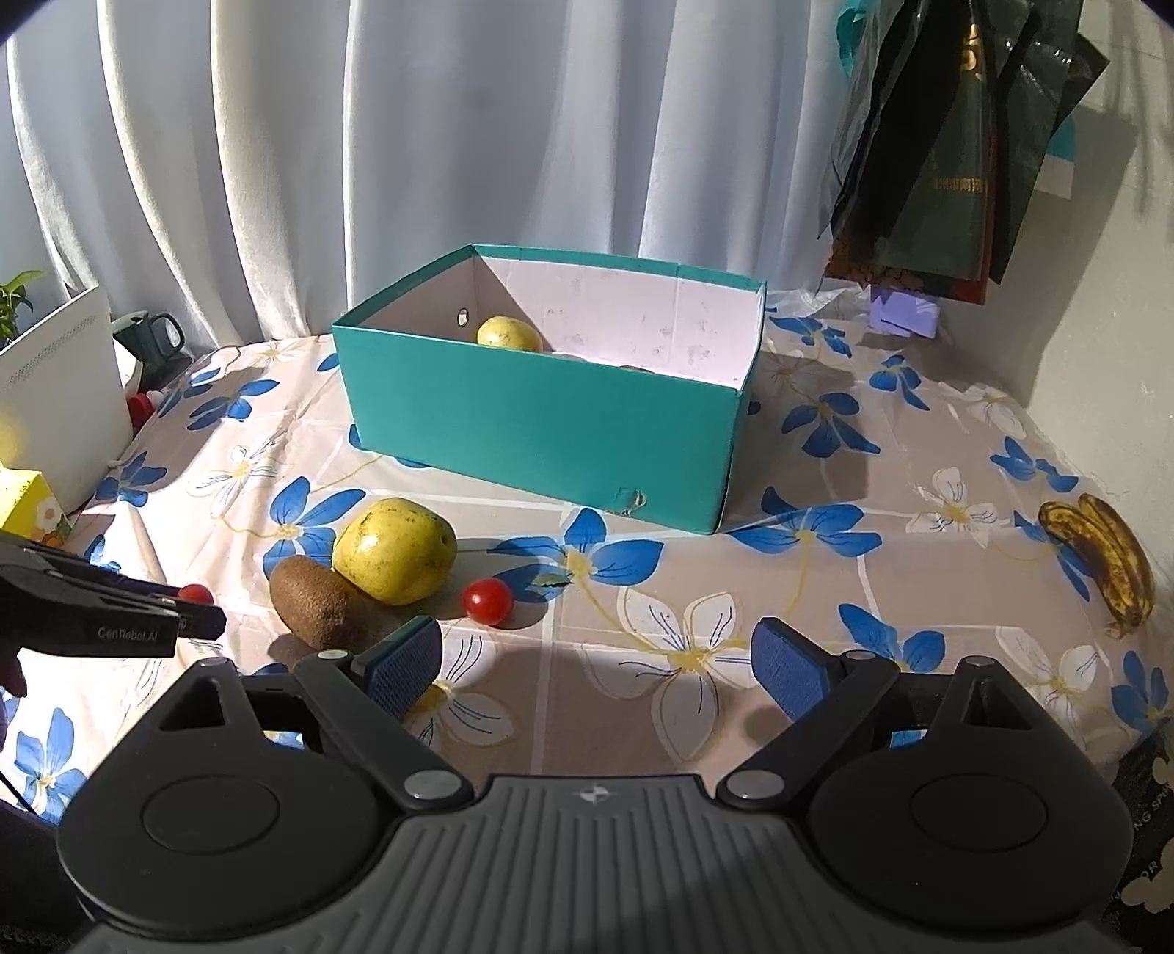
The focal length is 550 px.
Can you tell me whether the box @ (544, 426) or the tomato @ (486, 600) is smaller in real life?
The tomato.
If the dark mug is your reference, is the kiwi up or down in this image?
Down.
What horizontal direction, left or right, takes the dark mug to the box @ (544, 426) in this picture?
Right.
